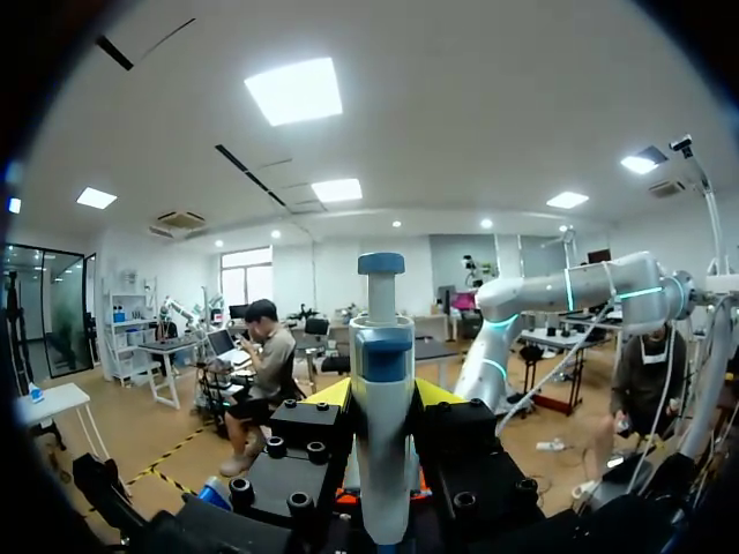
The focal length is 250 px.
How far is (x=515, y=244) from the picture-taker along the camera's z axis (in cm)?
552.3

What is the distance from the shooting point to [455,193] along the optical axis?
334.9 cm

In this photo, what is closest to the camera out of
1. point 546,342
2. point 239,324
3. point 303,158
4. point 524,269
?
point 546,342

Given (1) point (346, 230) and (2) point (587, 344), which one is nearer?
(2) point (587, 344)

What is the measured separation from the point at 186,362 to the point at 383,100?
199.66 inches

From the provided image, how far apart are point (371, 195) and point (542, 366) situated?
371.1cm

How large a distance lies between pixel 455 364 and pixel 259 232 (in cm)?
424.6

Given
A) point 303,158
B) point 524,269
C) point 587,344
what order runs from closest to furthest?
point 587,344 → point 303,158 → point 524,269

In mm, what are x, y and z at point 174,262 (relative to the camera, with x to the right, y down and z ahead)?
(-4393, -556, 3830)

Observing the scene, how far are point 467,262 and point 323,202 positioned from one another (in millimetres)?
2329

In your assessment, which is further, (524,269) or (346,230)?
(524,269)

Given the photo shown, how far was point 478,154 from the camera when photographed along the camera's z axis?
7.196 feet

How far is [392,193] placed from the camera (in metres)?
3.318

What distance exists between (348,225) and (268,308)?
315.9 centimetres

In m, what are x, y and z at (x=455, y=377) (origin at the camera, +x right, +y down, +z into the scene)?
(1.059, 1.277, 3.230)

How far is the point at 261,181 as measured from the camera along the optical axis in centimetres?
244.4

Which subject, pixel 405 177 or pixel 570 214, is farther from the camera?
pixel 570 214

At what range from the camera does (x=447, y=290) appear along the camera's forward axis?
525.8cm

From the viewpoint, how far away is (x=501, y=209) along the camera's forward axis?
384.9cm

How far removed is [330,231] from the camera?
4.762 m

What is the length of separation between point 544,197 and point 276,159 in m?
3.923

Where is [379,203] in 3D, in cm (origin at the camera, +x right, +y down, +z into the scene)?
(-3.0, -134.9, 373.6)

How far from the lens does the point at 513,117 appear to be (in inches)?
58.09
